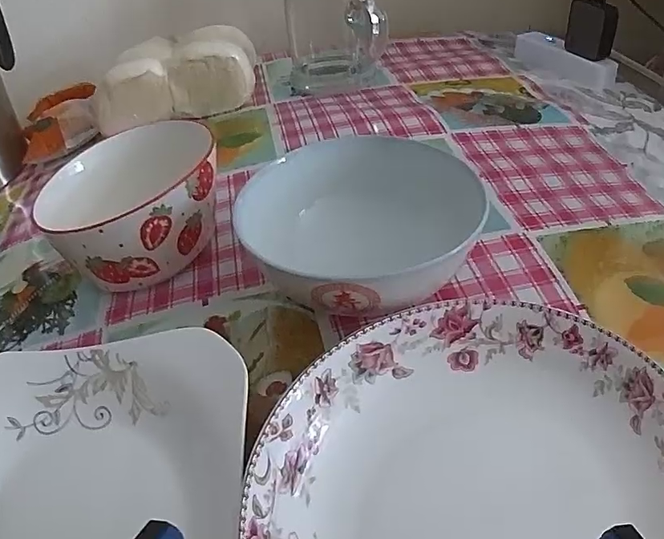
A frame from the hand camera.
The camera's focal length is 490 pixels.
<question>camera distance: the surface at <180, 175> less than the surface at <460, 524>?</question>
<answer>No</answer>
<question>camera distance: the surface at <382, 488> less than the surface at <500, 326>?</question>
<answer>Yes</answer>
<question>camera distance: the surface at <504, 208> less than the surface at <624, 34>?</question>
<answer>Yes</answer>
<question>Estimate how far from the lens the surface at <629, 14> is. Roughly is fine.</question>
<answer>It's roughly 61 cm from the lens.</answer>
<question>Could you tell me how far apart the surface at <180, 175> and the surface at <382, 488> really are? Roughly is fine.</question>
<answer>I get 23 cm.</answer>
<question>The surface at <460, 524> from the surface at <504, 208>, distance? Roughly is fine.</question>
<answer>It comes to 20 cm.</answer>
